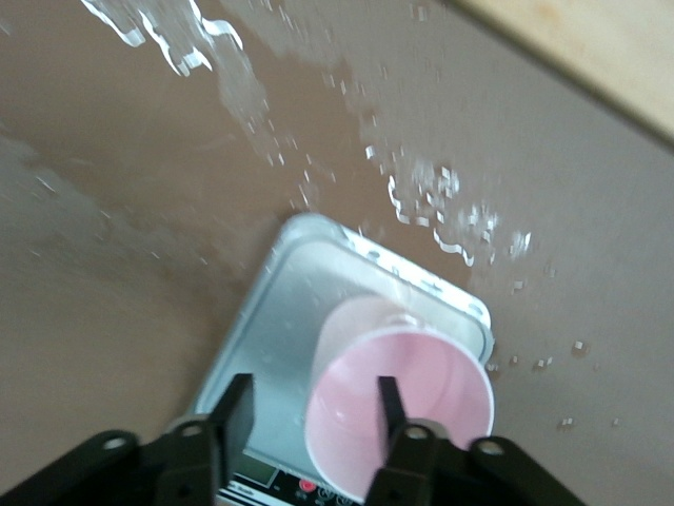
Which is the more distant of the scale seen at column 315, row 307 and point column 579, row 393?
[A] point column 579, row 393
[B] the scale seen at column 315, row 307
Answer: A
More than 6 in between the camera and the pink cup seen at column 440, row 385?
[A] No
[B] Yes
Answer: B
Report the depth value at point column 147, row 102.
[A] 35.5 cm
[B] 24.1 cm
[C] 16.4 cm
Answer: B
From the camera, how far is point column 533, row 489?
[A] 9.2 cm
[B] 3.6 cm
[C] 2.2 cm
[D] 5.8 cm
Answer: A
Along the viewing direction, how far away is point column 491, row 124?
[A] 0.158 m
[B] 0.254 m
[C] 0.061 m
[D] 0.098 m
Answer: B
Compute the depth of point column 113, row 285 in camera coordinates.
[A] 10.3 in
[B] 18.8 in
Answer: A
